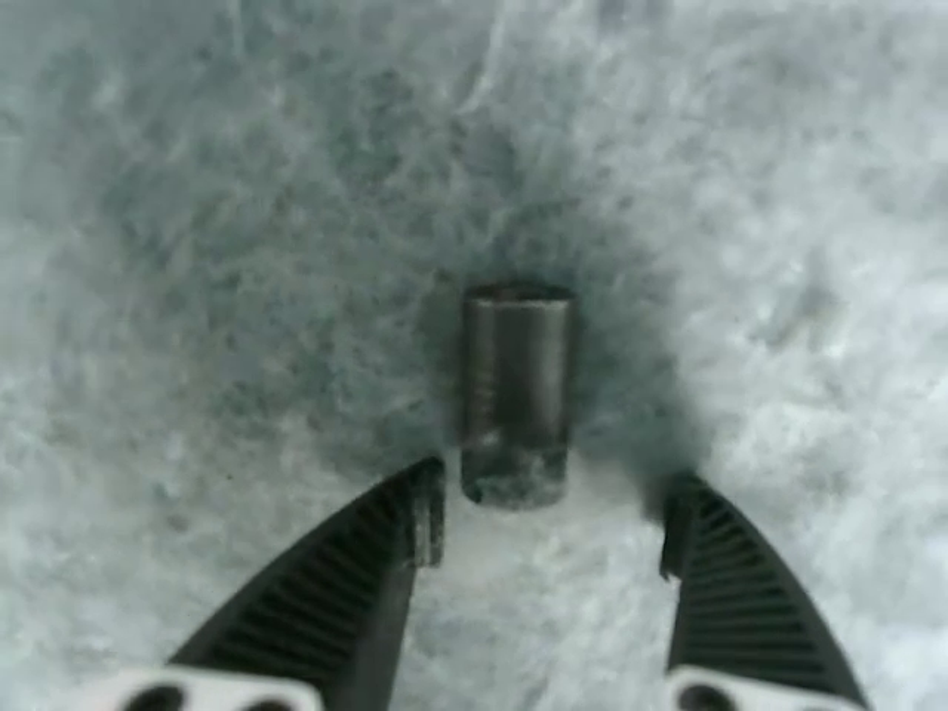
the dark sleeve, width
(Unit: inches) Use a full sentence. Answer: For the dark sleeve, the width is 0.7 inches.
depth from camera for the dark sleeve
(Unit: inches) Use a full sentence. Answer: The camera's distance to the dark sleeve comes out to 4.1 inches.
How long do you think the dark sleeve is? (Unit: inches) Use a full sentence. Answer: End to end, the dark sleeve spans about 1.5 inches.
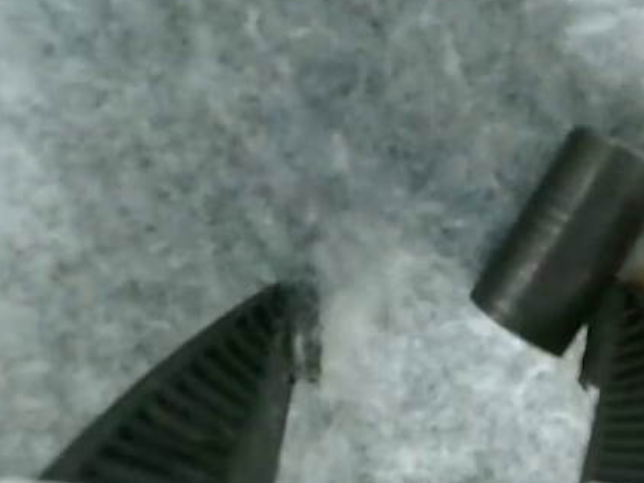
the black sleeve, width
(Unit: inches) Use a full sentence. Answer: For the black sleeve, the width is 0.7 inches.
depth from camera for the black sleeve
(Unit: inches) Use a full sentence. Answer: The camera's distance to the black sleeve comes out to 4.3 inches.
How long do you think the black sleeve is? (Unit: inches) Use a full sentence. Answer: End to end, the black sleeve spans about 1.3 inches.
